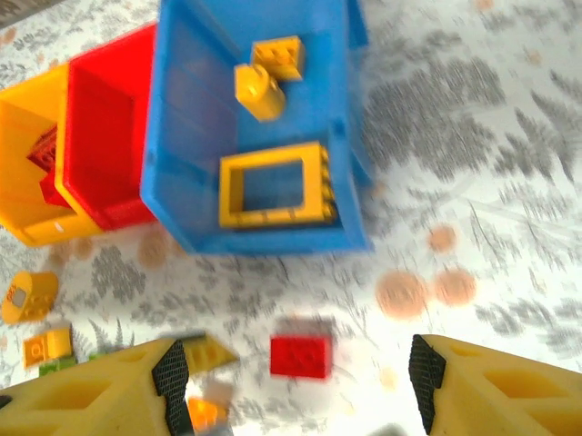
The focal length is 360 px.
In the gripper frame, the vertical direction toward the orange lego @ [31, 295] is down.
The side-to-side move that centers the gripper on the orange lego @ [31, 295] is 298 mm left.
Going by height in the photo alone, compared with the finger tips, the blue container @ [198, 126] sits higher.
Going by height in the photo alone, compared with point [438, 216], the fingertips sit lower.
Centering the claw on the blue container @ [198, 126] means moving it 81 mm left and 13 mm up.
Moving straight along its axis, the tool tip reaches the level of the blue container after 243 mm.
